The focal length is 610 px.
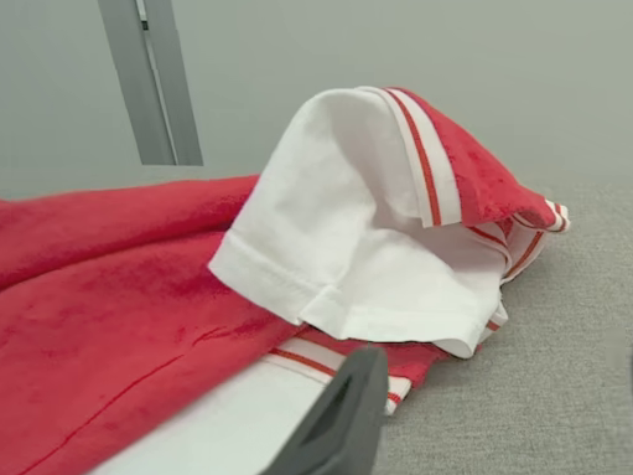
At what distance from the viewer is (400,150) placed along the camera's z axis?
0.264m

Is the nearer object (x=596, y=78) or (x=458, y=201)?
(x=458, y=201)

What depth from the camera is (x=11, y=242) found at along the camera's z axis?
11.28 inches

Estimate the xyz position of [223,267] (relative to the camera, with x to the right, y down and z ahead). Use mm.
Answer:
(-35, 12, 258)

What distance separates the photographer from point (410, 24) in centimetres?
75.5

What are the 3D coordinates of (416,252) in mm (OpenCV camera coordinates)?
(44, 6, 275)

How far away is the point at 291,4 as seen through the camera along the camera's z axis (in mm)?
760

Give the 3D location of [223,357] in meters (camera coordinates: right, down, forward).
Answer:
(-0.036, 0.048, 0.257)

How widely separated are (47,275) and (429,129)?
16.6cm

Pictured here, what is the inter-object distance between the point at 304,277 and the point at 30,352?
0.106 meters

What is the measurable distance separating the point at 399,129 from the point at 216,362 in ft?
0.394

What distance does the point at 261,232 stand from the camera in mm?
254

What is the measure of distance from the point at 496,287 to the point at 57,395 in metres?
0.178

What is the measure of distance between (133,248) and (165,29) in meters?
0.556

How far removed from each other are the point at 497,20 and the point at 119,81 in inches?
17.75

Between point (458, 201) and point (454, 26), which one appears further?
point (454, 26)

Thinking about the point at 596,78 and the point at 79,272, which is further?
the point at 596,78

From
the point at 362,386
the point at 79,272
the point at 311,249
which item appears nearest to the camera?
the point at 362,386

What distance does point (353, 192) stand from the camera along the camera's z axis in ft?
0.888

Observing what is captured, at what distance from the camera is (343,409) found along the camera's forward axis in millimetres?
92

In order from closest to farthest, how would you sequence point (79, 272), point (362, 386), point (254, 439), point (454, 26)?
point (362, 386)
point (254, 439)
point (79, 272)
point (454, 26)

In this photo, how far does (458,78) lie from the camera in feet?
2.547

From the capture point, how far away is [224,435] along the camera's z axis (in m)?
0.237
